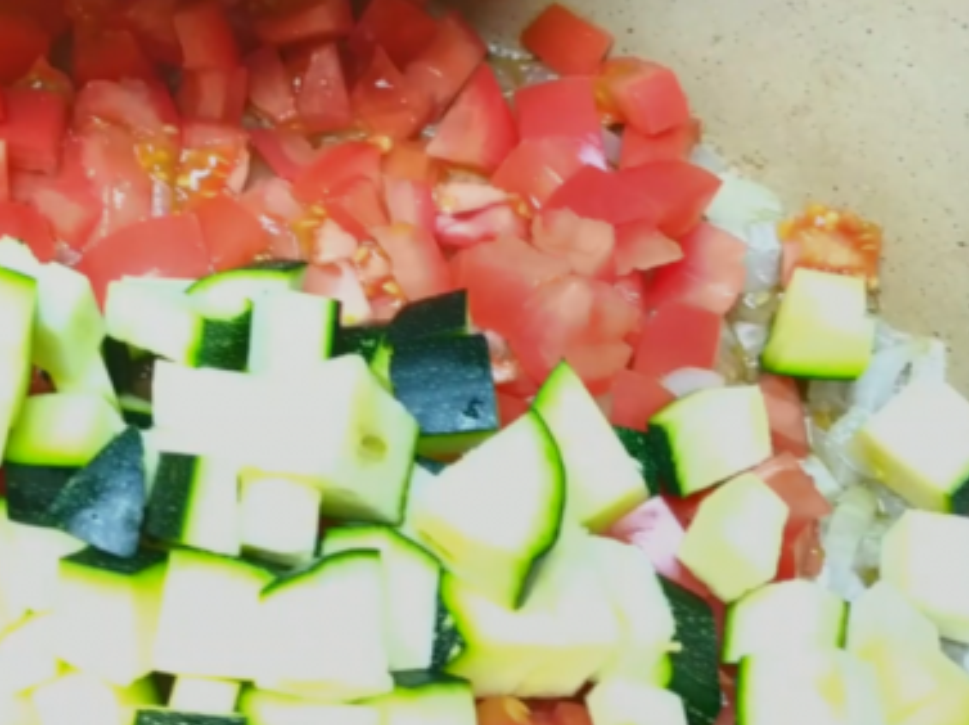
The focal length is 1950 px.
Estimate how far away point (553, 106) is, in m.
0.282
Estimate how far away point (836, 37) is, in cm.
27.1
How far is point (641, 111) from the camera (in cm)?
28.0
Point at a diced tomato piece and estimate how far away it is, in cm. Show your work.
Pixel: (147, 253)
Endpoints: (80, 266), (204, 242)
Span in the image = sqrt((204 - 80)^2 + (266 - 242)^2) = 126 px
True span: about 1.7 cm
Depth = focal length * true span / span in the image = 1950 * 1.7 / 126 = 26.3 cm
